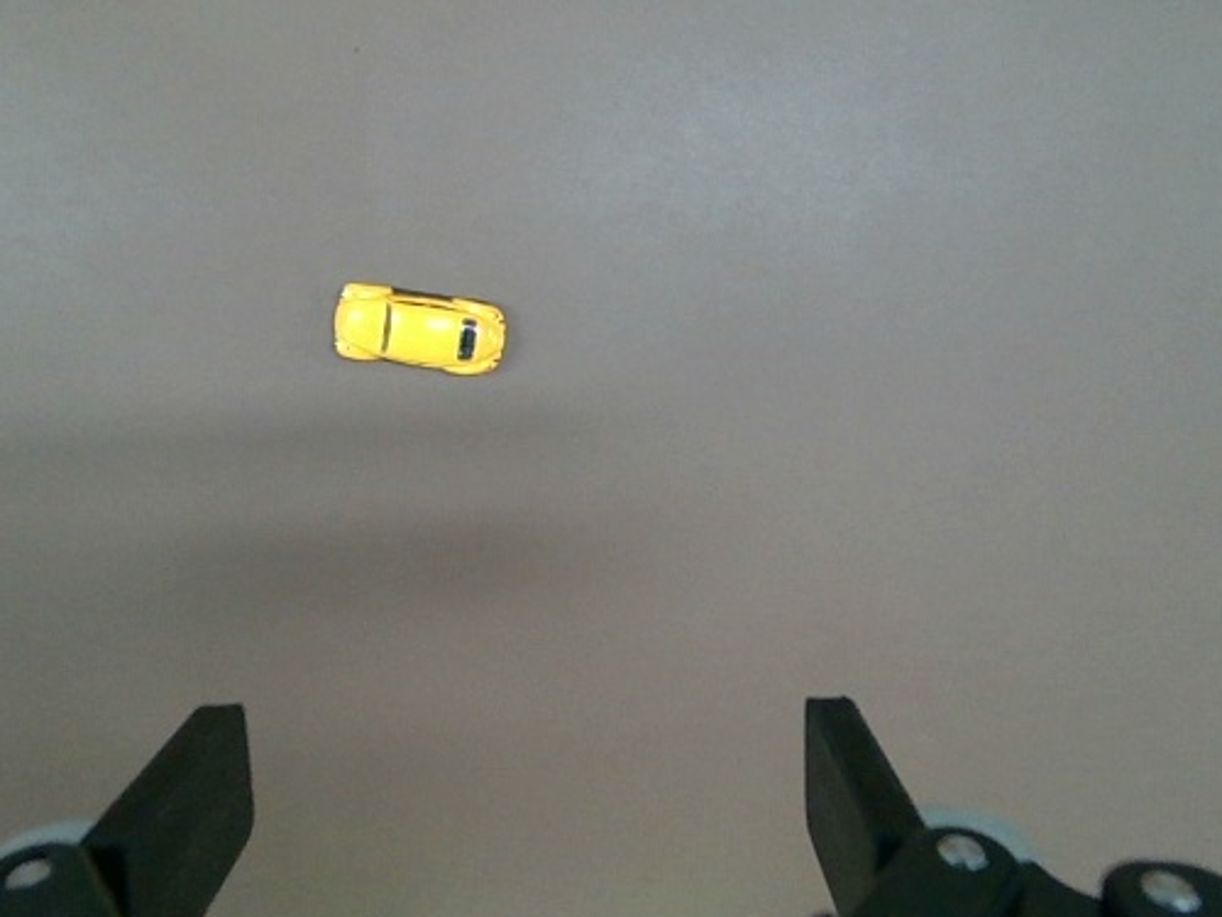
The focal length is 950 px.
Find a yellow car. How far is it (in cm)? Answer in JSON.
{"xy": [387, 324], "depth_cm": 56.2}
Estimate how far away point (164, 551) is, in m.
0.624
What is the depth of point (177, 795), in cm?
12.8
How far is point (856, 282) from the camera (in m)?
0.595
